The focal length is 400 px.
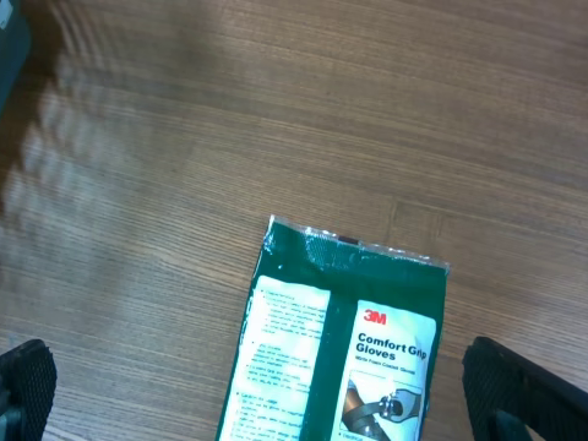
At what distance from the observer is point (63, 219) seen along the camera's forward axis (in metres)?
0.282

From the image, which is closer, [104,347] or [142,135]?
[104,347]

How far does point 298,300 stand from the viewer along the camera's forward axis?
276mm

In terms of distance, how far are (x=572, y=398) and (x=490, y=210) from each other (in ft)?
0.904

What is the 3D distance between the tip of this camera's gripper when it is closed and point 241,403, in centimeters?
18.3

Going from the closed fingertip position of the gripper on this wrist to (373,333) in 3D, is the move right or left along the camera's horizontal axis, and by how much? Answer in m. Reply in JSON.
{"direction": "right", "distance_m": 0.062}

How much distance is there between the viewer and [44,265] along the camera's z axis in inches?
10.74

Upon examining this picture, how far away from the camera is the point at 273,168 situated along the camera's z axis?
0.311 meters

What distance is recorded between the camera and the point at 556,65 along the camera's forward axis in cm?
36.3

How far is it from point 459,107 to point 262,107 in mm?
165

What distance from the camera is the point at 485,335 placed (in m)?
0.298

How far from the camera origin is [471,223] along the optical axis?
1.043 feet

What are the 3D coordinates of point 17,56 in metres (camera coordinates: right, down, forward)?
(-0.217, -0.129, 0.294)

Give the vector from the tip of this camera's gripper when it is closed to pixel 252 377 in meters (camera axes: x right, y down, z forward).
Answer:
(-0.019, 0.070, 0.165)

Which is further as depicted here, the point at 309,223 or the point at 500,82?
the point at 500,82

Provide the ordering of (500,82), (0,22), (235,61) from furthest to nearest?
(500,82)
(235,61)
(0,22)

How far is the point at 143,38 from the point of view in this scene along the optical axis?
0.325 m

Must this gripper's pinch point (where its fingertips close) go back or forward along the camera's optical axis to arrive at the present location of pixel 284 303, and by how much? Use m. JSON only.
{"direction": "forward", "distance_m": 0.179}

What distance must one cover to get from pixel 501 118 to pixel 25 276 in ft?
1.290

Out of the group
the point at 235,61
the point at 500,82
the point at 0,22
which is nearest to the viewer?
the point at 0,22

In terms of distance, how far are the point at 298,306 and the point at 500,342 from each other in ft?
0.495

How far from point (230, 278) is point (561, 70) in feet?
1.103

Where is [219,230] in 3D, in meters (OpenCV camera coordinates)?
(-0.056, 0.008, 0.294)

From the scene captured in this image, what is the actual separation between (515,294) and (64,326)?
1.077ft

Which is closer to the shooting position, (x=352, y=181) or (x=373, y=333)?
(x=373, y=333)

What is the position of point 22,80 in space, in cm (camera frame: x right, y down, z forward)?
(-22.0, -11.4, 30.4)

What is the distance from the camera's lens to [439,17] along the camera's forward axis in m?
0.363
